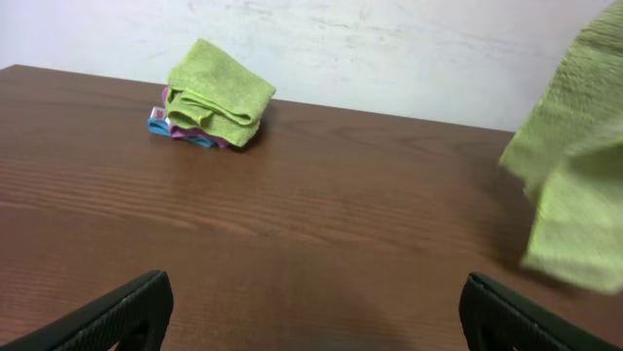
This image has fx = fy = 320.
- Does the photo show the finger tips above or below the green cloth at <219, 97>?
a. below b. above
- a. below
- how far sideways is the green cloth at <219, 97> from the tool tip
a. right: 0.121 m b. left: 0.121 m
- b. left: 0.121 m
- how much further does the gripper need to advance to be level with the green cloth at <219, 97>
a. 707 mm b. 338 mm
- b. 338 mm
